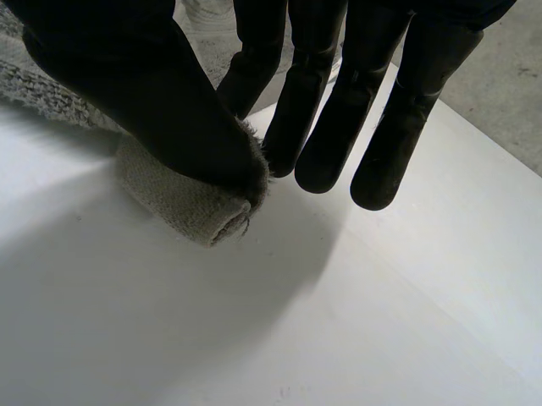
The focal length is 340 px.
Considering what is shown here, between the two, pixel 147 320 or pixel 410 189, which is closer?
pixel 147 320

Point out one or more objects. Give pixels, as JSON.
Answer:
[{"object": "towel", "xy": [190, 204]}]

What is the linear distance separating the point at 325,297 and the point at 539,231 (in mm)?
329

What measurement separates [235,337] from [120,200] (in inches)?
2.48

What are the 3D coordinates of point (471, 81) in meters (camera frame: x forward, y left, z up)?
(0.576, -0.354, 0.207)

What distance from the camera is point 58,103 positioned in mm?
128

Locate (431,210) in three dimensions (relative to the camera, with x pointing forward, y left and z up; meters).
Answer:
(0.241, -0.119, -0.007)

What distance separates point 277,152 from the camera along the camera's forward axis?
13.5 cm

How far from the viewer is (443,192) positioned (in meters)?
0.276

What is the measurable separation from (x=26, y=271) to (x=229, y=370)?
2.51 inches

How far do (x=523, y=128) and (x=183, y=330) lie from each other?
681 mm

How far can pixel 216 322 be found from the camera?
0.351 feet

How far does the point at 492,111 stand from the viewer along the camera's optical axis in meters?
0.579

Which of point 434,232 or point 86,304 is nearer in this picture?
point 86,304

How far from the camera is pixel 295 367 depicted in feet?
0.363

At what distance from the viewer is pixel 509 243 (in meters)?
0.274

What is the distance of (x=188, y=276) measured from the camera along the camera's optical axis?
11.3 cm

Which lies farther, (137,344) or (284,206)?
(284,206)
